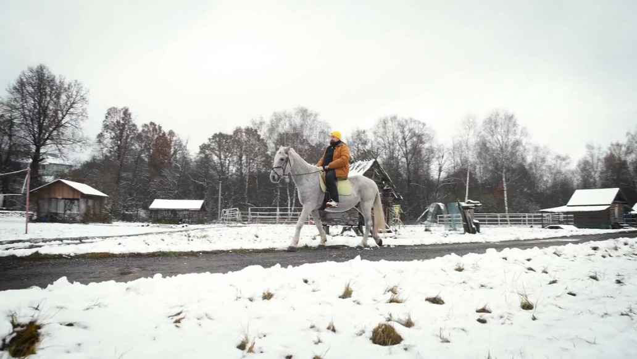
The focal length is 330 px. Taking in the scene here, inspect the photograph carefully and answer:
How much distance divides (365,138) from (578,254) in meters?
48.4

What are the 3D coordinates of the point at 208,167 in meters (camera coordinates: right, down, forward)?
(-17.55, -1.98, 52.16)

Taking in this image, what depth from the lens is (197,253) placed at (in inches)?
258

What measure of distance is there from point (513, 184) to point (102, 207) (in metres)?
59.1

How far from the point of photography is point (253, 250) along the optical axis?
7.14m

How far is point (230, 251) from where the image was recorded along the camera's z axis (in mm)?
6953

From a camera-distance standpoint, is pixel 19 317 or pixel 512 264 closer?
pixel 19 317

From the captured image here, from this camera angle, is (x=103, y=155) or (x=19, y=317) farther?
(x=103, y=155)

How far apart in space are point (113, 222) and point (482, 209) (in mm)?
46597

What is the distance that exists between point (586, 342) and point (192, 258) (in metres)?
5.51

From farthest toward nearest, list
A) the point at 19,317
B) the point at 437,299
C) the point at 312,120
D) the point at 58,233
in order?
the point at 312,120, the point at 58,233, the point at 437,299, the point at 19,317

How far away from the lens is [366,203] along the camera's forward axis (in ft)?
31.2

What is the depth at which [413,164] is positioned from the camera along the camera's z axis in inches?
2024

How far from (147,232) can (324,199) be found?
1353 centimetres

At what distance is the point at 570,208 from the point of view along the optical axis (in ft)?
122

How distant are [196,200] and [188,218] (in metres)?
3.32

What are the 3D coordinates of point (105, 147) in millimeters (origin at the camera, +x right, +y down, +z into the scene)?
(-32362, -4871, 49406)

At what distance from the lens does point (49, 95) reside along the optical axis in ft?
115

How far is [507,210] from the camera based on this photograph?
42.7 metres

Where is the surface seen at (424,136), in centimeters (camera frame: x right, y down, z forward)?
(1683, -687, 5175)

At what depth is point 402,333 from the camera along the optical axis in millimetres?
2412

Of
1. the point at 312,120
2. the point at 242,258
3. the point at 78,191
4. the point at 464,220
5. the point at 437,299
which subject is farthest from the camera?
the point at 312,120

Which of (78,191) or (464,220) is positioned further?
(78,191)
